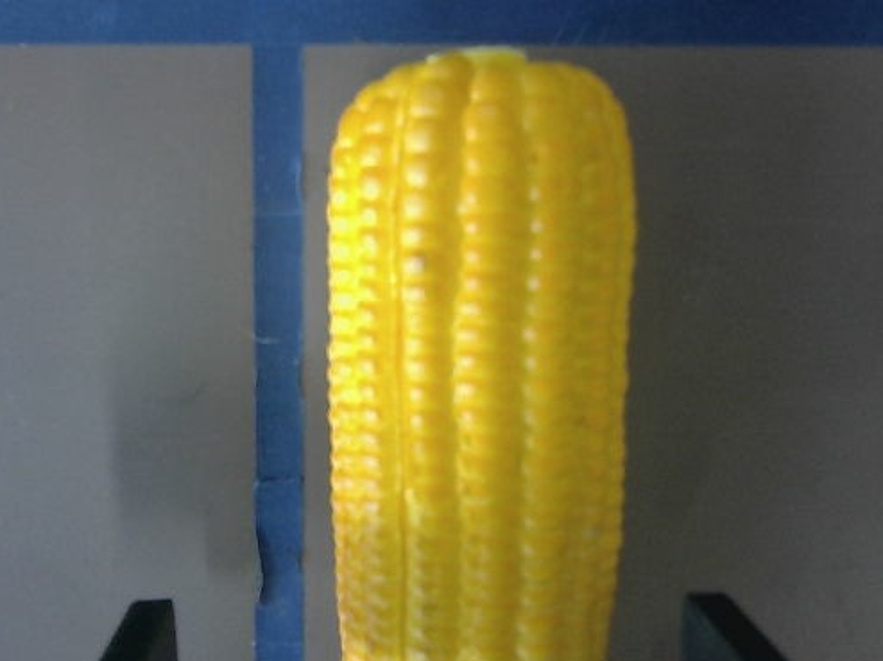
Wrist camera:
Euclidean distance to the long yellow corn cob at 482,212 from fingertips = 8 centimeters
